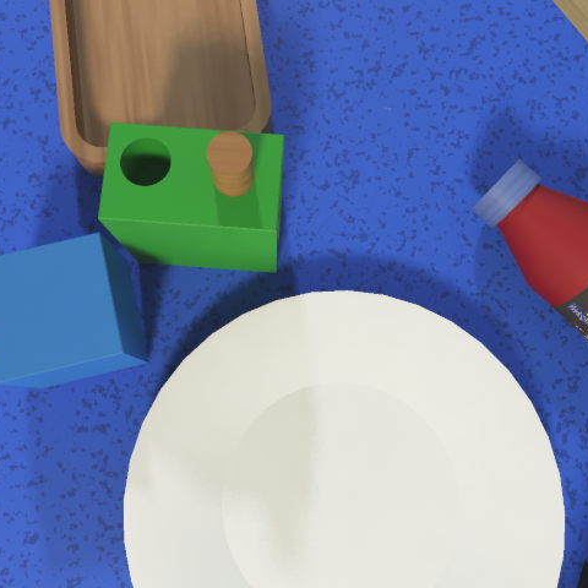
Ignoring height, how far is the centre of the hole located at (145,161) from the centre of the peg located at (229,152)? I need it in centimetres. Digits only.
3.4
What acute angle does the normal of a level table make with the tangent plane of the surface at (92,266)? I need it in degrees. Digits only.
90
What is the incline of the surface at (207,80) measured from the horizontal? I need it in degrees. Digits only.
0
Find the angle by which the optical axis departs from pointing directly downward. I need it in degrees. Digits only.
11
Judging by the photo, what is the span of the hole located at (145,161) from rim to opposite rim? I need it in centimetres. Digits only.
1.9
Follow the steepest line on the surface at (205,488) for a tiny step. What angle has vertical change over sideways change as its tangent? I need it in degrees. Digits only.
23
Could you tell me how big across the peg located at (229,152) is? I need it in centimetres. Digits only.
1.6
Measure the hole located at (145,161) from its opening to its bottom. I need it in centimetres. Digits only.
2.5
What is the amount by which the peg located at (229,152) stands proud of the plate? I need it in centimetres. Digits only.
2.3
